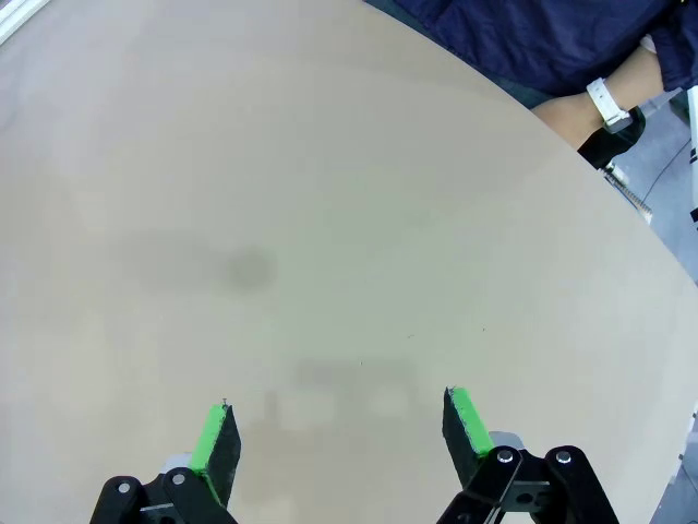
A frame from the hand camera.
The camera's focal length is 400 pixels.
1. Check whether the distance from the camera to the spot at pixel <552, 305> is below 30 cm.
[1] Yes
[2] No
1
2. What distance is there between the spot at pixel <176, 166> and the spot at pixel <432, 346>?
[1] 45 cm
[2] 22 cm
2
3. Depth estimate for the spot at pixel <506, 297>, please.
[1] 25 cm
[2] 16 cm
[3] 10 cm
1
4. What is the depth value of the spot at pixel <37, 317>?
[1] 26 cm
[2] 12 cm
1
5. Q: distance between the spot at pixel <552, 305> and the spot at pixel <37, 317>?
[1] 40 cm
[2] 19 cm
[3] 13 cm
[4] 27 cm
1
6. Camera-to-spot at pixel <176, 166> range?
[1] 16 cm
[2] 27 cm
2
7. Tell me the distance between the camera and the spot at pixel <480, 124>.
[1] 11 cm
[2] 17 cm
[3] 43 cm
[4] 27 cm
4
